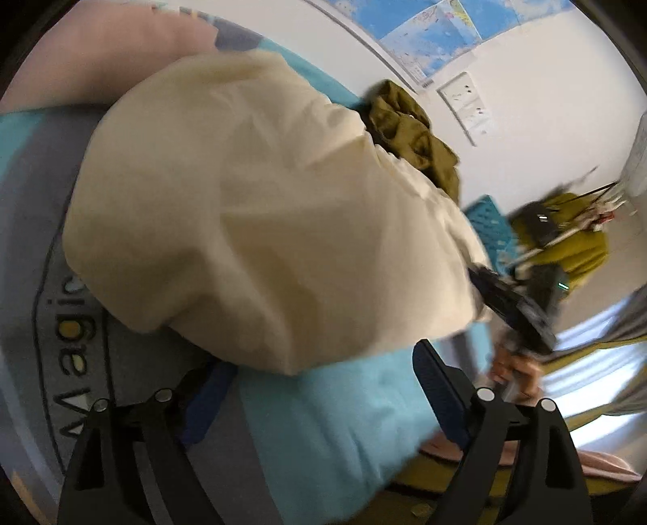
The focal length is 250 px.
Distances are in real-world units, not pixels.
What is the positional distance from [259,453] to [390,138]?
44.0 centimetres

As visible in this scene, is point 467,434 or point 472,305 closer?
point 467,434

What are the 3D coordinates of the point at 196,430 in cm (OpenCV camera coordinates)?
(-4.3, 5.2, 6.5)

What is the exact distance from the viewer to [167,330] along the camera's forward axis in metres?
0.10

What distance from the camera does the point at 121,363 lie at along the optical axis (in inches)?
2.88

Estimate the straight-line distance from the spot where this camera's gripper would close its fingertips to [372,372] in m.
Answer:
0.06

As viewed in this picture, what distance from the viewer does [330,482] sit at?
0.11 m

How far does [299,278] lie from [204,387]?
6.3cm

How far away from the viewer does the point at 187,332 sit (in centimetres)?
8.8

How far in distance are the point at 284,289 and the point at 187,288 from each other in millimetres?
44

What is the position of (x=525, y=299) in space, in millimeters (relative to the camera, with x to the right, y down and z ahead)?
(208, 23, 193)

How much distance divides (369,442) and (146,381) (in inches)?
5.46

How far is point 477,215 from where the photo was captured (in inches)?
32.73

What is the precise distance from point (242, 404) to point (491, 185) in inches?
39.21

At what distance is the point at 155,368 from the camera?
0.09 m

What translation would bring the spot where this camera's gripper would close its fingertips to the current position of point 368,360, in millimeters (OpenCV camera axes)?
(33, 26, 41)

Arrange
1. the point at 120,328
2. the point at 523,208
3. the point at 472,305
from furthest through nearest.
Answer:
1. the point at 523,208
2. the point at 472,305
3. the point at 120,328

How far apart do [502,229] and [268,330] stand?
973 millimetres

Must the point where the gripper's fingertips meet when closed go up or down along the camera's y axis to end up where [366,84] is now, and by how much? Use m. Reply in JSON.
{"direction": "up", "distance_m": 0.395}

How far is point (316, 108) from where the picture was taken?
0.535 feet

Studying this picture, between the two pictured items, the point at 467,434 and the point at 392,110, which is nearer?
the point at 467,434

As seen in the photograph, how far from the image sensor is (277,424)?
112 millimetres

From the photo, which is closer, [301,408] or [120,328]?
[120,328]

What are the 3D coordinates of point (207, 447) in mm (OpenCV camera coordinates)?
(-55, 81, 89)

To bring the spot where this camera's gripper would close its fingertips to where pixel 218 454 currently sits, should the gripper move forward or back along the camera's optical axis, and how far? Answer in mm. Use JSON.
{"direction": "back", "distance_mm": 41}

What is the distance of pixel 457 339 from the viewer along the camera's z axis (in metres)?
0.34

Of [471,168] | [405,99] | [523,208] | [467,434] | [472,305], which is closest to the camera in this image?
[467,434]
